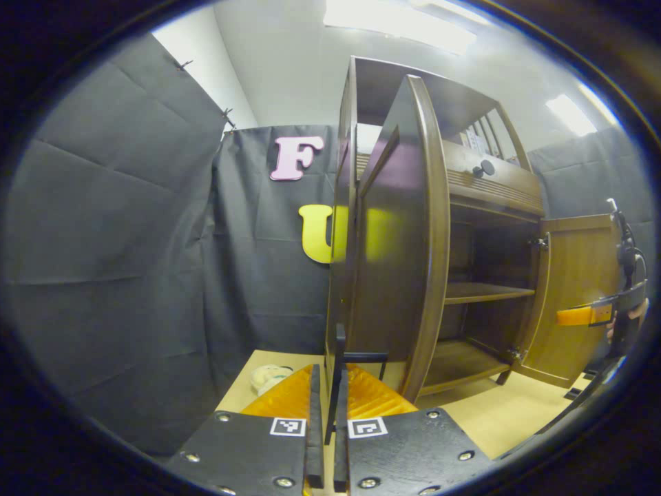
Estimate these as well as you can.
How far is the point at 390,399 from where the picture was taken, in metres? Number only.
0.071
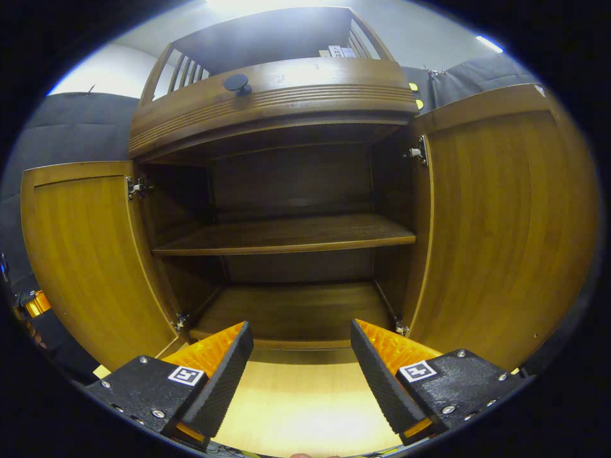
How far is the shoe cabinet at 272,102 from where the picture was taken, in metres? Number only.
0.255
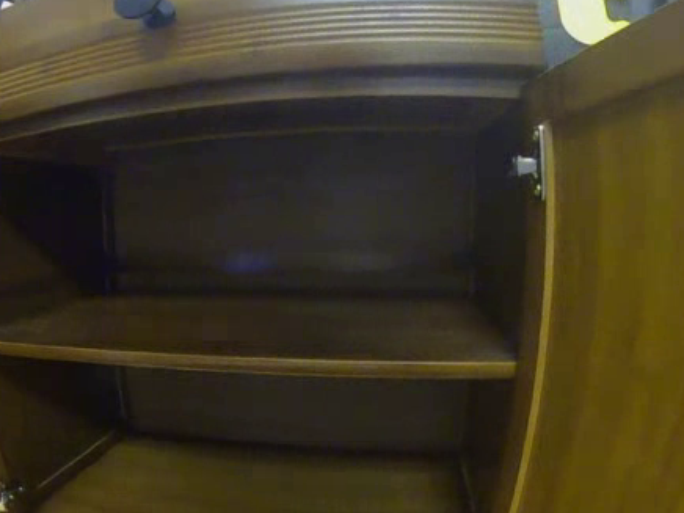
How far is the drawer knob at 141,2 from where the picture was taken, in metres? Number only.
0.294
